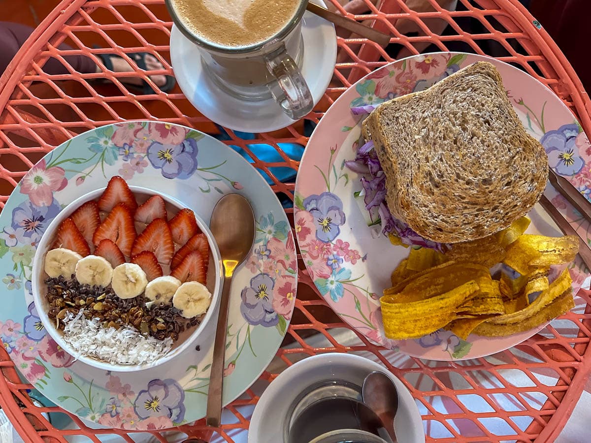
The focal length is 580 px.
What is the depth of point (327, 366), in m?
0.494
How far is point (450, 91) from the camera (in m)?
0.485
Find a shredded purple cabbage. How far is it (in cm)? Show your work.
Position in the image: (378, 197)
Edges: (354, 108), (415, 245)
Size in the image = √((415 − 354)² + (245 − 108)²) = 150 px
Real size ≈ 13.2 cm
Distance from the camera = focal length × real size / size in the image = 580 × 13.2 / 150 = 51.0 cm
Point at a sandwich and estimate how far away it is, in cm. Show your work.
Position in the image: (450, 160)
Edges: (363, 192), (528, 134)
Size in the image = √((528 − 363)² + (192 − 134)²) = 175 px
Real size ≈ 14.5 cm
Distance from the camera = focal length × real size / size in the image = 580 × 14.5 / 175 = 48.1 cm
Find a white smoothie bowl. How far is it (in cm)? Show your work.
Position in the image: (183, 336)
Edges: (33, 271), (217, 296)
Size in the image = √((217 − 33)² + (296 − 271)²) = 186 px
Real size ≈ 15.7 cm
Distance from the camera = focal length × real size / size in the image = 580 × 15.7 / 186 = 49.0 cm
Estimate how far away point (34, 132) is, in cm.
52.8
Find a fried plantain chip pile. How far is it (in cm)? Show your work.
Position in the image: (476, 287)
Edges: (381, 307), (576, 252)
Size in the image = √((576 − 381)² + (307 − 252)²) = 203 px
Real size ≈ 17.1 cm
Distance from the camera = focal length × real size / size in the image = 580 × 17.1 / 203 = 48.9 cm
